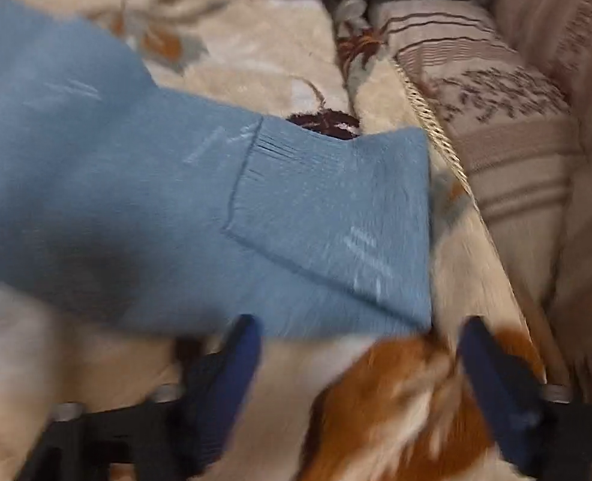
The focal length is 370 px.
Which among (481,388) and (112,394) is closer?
(481,388)

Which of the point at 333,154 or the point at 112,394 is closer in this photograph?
the point at 112,394

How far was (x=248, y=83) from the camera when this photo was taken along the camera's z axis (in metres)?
0.242

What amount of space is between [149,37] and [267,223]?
0.186 metres

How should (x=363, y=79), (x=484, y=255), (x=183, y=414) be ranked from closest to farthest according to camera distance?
(x=183, y=414) → (x=484, y=255) → (x=363, y=79)

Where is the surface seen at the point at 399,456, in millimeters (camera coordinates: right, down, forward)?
(44, 103, 148)

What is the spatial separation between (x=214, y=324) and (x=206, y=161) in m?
0.090

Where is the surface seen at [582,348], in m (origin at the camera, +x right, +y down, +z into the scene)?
(0.179, 0.074, 0.177)

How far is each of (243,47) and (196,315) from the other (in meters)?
0.206

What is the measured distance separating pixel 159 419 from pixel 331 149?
0.188 metres

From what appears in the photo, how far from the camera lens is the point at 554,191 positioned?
218 mm

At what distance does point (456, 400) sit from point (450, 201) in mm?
114

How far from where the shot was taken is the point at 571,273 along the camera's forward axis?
20.4cm

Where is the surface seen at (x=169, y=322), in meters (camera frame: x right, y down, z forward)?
(-0.058, 0.037, 0.157)

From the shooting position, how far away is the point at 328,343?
0.172 m

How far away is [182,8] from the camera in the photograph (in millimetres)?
260

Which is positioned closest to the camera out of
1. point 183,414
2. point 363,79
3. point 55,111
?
point 183,414

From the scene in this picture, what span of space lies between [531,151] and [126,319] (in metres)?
0.281

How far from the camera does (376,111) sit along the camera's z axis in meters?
0.248

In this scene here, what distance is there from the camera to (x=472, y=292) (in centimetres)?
18.0

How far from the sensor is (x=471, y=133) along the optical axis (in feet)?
0.785

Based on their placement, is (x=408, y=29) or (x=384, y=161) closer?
(x=384, y=161)

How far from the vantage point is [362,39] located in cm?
28.8
